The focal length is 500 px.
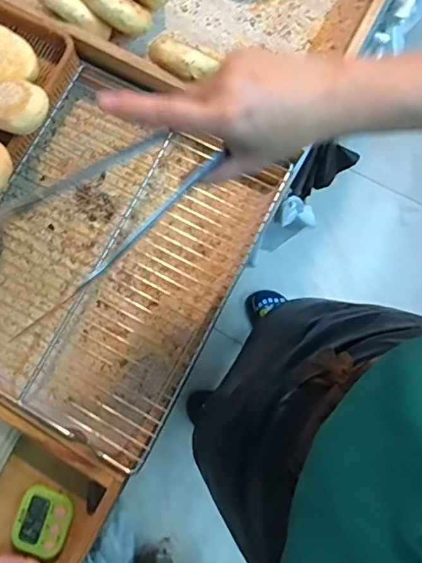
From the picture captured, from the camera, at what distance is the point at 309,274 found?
4.641ft

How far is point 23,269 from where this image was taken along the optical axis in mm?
610

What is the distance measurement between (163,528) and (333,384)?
1082mm

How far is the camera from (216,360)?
139.3 cm

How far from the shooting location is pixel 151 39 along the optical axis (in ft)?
2.160

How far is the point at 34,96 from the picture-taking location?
0.505m

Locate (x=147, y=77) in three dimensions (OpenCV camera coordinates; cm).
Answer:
(-7.7, -25.0, 58.0)

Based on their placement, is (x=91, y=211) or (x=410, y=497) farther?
(x=91, y=211)

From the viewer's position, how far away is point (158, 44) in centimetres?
56.3

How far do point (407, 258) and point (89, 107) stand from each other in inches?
44.37

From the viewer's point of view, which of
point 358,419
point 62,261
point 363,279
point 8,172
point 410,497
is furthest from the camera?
point 363,279

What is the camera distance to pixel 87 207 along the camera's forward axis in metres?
0.625

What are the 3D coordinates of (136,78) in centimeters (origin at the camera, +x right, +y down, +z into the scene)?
(-9.4, -25.7, 59.9)

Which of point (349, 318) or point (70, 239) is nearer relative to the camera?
point (70, 239)

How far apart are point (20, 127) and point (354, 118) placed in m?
0.351

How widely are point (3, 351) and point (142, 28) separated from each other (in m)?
0.435

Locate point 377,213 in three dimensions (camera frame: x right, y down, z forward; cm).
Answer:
(47.4, -20.6, 149.7)

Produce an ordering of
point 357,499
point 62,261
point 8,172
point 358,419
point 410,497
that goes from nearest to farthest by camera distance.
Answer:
point 410,497, point 357,499, point 358,419, point 8,172, point 62,261

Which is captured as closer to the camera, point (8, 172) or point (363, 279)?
point (8, 172)

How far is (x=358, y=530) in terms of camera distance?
0.985 feet

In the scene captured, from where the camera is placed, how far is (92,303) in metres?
0.613

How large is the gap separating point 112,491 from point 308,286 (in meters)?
0.960

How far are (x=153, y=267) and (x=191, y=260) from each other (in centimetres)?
4.8
